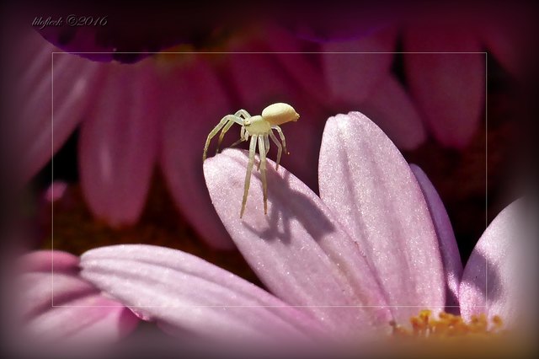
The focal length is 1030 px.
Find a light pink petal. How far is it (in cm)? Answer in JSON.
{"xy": [192, 295], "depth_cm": 7.7}
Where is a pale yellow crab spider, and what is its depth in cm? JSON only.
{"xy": [257, 136], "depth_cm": 7.8}
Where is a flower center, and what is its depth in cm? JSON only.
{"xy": [449, 326], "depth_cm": 7.6}
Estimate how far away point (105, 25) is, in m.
0.079
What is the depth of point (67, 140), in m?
0.080
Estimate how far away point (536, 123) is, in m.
0.080
